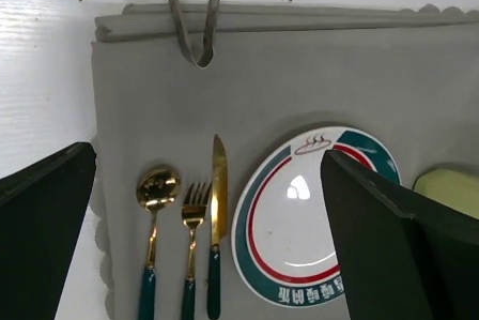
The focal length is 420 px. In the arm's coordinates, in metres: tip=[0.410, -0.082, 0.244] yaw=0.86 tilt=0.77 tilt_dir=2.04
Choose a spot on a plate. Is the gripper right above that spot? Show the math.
Plate: pixel (308, 244)
Spot straight below the gripper: (128, 83)
Error right in the image: about 0.184 m
Error up in the image: about -0.182 m
Image right, in the arm's axes = (cos(yaw), sin(yaw)) = (cos(0.86), sin(0.86)) = (0.652, 0.758)
Image up, in the arm's axes = (-sin(yaw), cos(yaw)) = (-0.758, 0.652)
Move = error right * image right + error up * image up = 0.184 * (0.652, 0.758) + (-0.182) * (-0.758, 0.652) = (0.258, 0.021) m
Goal = tip + move = (0.410, -0.082) + (0.258, 0.021) = (0.668, -0.061) m
Length of the move = sqrt(0.258^2 + 0.021^2) = 0.259 m
Lined up (within 0.02 m)? 0.259 >= 0.02, so no
